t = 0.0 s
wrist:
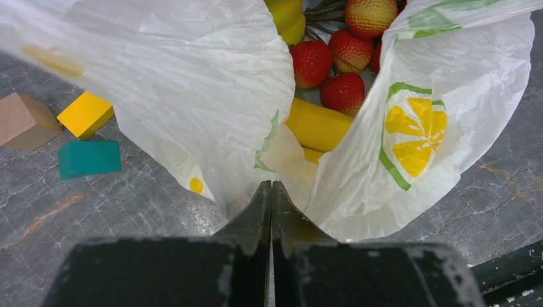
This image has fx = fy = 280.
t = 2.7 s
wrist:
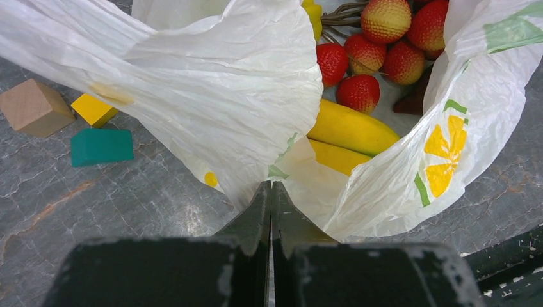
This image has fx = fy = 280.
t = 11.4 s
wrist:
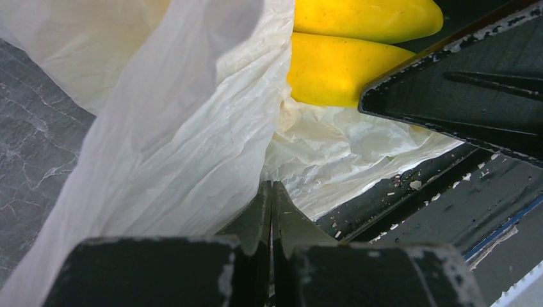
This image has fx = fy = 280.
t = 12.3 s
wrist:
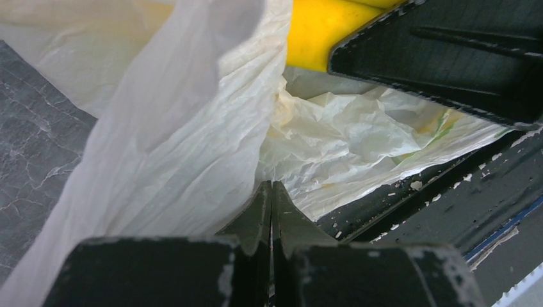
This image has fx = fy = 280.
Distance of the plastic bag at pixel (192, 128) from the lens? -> 4.2 inches.
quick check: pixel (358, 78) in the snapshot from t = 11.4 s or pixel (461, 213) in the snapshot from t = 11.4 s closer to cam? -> Pixel (358, 78) in the snapshot from t = 11.4 s.
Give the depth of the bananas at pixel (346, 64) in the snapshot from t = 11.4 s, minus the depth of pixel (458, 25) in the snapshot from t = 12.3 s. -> 1.2 inches.
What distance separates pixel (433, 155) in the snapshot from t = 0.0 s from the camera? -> 5.6 inches.
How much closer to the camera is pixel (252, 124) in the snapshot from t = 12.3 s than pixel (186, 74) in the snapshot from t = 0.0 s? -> 1.2 inches.
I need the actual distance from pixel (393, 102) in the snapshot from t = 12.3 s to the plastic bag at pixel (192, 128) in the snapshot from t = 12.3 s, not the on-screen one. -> 4.6 inches.
